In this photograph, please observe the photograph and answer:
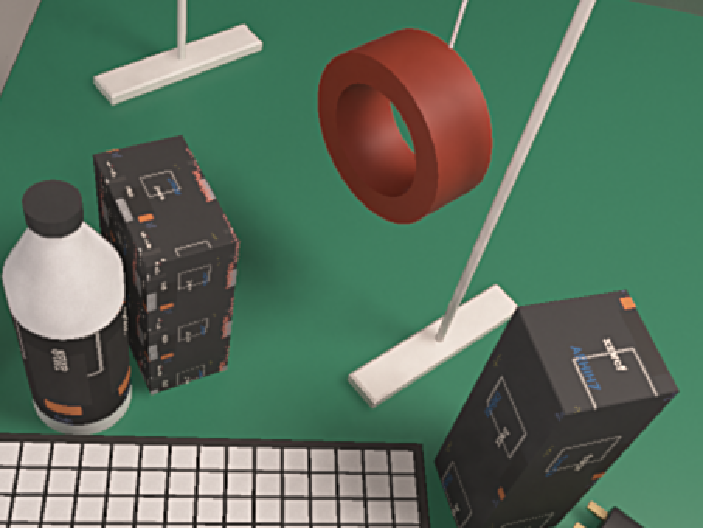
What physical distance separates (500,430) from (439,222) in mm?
297

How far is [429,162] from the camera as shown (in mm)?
556

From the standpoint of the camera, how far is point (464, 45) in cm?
96.7

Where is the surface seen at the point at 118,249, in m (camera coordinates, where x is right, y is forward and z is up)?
(-0.151, 0.607, 0.009)

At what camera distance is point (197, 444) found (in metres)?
0.633

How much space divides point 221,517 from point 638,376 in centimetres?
28.6

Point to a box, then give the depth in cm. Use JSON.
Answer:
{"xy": [169, 260], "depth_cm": 55.1}

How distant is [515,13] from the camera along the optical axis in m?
1.017

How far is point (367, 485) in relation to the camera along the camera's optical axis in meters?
0.630

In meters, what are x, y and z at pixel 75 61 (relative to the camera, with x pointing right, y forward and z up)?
(-0.248, 0.858, 0.182)

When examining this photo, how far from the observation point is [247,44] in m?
0.893

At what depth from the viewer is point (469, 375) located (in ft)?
2.362

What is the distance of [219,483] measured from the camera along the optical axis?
61.5 centimetres
